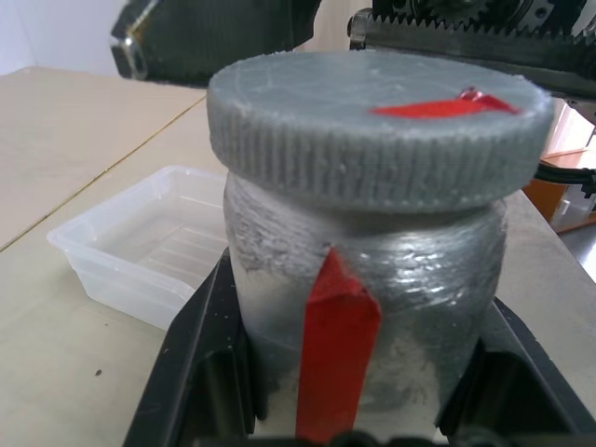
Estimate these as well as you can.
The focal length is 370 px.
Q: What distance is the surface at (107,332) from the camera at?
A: 17.3 cm
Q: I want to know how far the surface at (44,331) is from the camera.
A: 17.4 cm
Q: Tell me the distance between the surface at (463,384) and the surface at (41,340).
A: 18.4 cm
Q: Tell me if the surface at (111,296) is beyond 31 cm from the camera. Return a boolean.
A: false
